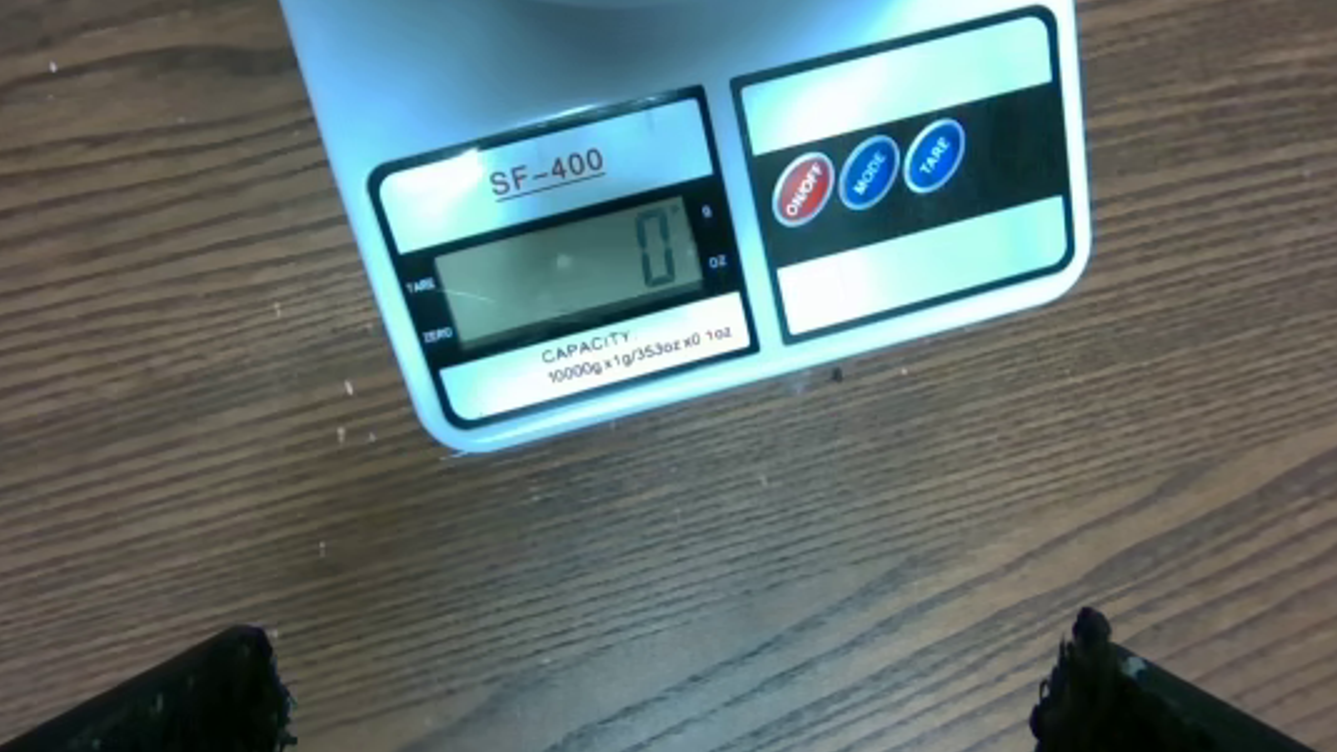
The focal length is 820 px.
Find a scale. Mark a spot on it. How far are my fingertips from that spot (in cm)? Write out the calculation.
Where the fingertips would meet: at (673, 676), depth: about 9.5 cm
Scale: at (708, 148), depth: about 16.2 cm
Forward = object depth - fingertip depth = 16.2 - 9.5 = 6.7 cm
Right of the fingertips: about 0.6 cm
Down from the fingertips: about -8.2 cm
Straight-line distance = sqrt(forward^2 + right^2 + down^2) = sqrt(6.7^2 + 0.6^2 + (-8.2)^2) = 10.6 cm
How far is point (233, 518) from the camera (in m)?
0.18
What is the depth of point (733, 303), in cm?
17.2
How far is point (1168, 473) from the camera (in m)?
0.21
